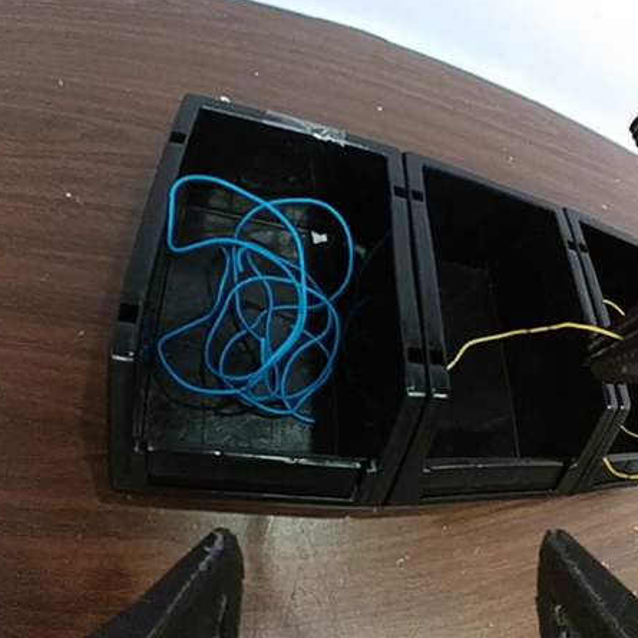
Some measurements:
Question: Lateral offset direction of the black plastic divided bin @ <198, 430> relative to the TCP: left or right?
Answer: Left.

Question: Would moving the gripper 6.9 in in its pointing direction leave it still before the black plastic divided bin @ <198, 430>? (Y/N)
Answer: N.

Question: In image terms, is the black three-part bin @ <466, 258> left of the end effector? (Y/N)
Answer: N.

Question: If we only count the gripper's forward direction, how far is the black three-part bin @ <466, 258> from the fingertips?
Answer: 0.259 m.

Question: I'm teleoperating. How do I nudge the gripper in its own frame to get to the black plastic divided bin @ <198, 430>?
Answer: Left: 0.093 m / down: 0.057 m / forward: 0.110 m.

